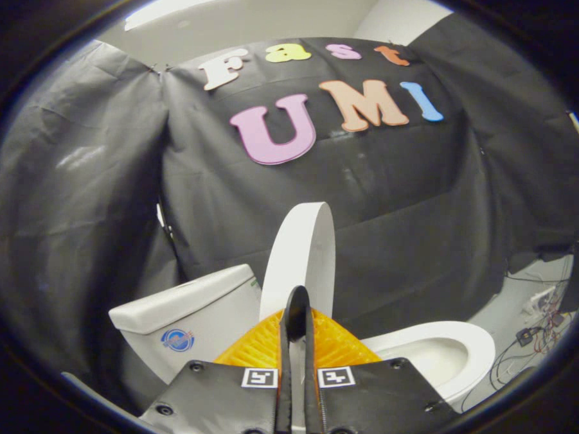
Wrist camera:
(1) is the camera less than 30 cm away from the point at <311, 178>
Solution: No.
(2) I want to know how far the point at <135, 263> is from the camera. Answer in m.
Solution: 0.470 m.
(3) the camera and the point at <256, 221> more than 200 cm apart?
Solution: No.
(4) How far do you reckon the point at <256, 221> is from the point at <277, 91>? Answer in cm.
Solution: 60.6 cm.
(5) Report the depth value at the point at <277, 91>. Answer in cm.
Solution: 70.8 cm.
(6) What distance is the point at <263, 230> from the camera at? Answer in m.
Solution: 0.713 m.
